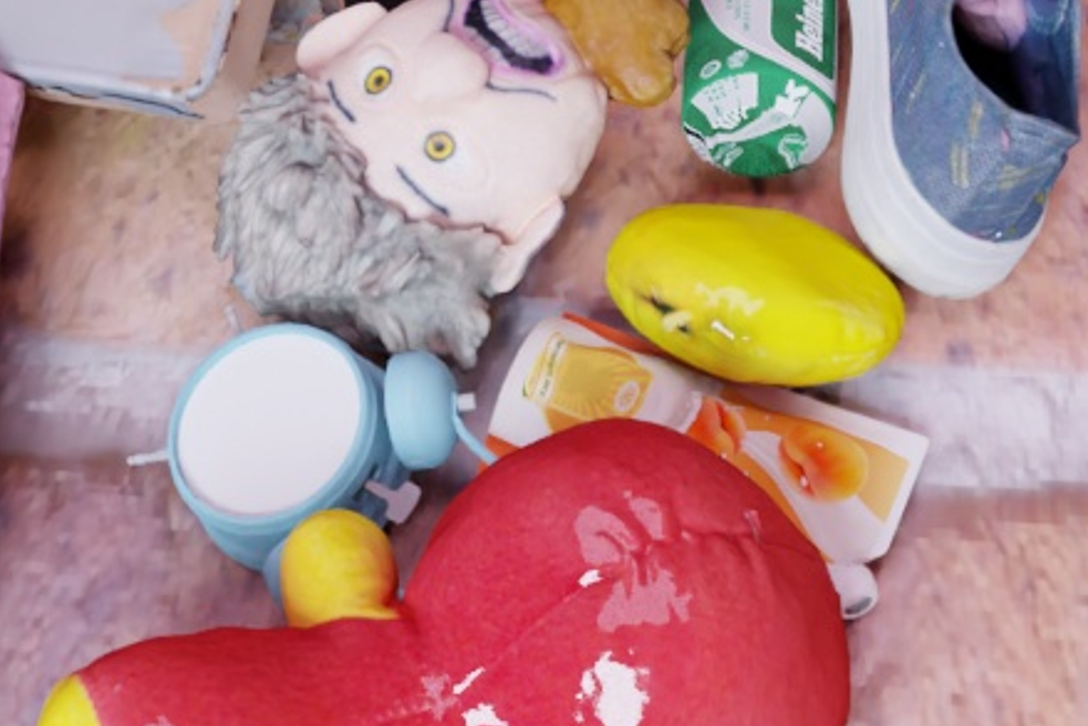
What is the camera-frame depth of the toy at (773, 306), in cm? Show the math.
Edge pixels: (606, 278), (906, 310)
Physical size across the view ~ 9.4 cm
Apparent size = sqrt((906 - 606)**2 + (310 - 278)**2) = 302 px
Focal length ~ 2270 px
Depth = focal length * physical size / apparent size = 2270 * 9.4 / 302 = 70.7 cm
